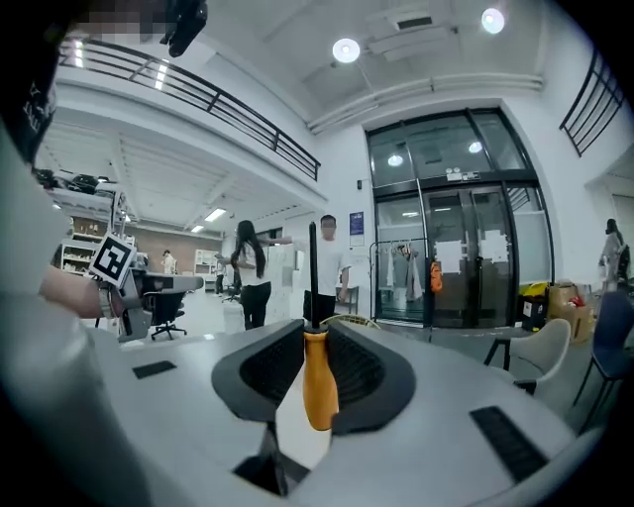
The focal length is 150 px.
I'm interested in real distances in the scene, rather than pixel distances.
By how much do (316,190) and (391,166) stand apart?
1.739m

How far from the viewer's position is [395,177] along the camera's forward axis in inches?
108.75

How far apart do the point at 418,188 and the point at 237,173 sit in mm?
3088

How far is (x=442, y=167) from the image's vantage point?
87.85 inches

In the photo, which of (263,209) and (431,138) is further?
(263,209)

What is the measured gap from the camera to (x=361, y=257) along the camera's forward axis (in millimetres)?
2712

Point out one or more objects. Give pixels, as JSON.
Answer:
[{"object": "black shaft", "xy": [314, 272]}, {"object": "orange handle", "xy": [319, 381]}]

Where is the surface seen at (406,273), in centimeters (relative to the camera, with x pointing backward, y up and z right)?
(-239.5, -42.6, 155.5)

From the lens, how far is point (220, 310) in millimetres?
3619

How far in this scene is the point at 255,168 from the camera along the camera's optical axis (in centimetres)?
186.3

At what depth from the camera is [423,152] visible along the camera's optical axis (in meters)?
2.444

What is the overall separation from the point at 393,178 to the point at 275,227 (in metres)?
3.323

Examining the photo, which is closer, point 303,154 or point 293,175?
point 293,175

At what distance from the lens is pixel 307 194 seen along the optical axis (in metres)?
2.804

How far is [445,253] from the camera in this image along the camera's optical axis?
7.009ft

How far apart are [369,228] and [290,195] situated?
1565mm

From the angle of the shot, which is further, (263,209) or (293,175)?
(263,209)

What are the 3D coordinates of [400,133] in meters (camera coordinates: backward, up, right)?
(-2.722, 2.732, 1.934)
